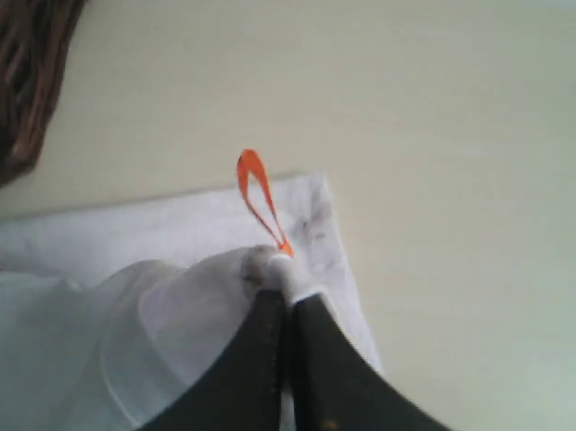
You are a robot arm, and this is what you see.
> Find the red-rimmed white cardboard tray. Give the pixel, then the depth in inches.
I can't see the red-rimmed white cardboard tray here.
